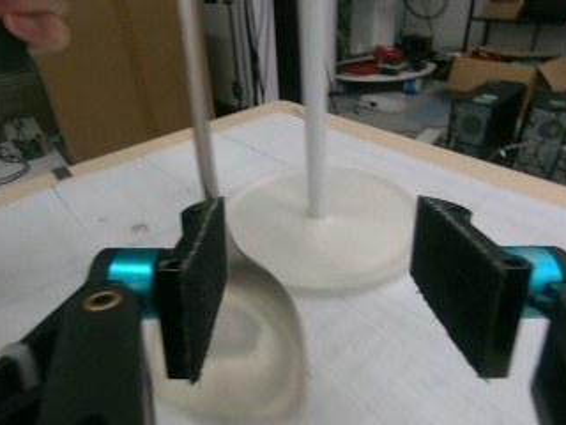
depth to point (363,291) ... 30.8 cm
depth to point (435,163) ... 51.2 cm
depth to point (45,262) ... 36.7 cm
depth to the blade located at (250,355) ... 19.2 cm
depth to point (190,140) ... 60.3 cm
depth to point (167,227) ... 40.7 cm
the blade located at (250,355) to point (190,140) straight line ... 46.8 cm
